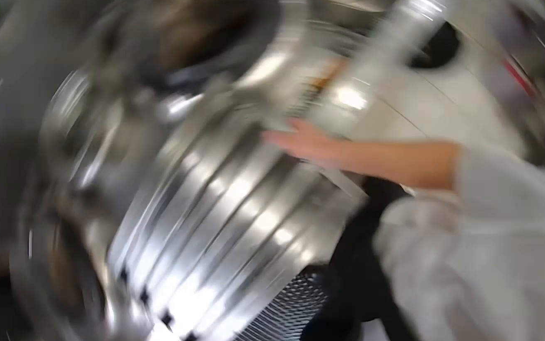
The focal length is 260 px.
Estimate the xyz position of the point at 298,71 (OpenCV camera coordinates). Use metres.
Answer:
(0.058, -0.245, 0.597)

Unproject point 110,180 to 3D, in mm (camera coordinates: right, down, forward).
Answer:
(-508, 19, 683)

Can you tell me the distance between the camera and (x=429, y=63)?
1.234 m

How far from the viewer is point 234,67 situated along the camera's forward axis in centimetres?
57.8

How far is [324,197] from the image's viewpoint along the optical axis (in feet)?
1.645

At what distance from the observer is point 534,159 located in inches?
33.54

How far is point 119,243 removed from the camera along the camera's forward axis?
0.581m

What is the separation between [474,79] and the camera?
3.602ft

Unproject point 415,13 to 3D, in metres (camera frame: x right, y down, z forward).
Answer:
(0.374, -0.453, 0.537)

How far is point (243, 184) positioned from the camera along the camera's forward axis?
1.660ft

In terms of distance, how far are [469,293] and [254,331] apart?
5.033 ft

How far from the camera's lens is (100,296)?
59.2 cm

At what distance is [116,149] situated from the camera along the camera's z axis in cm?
64.6
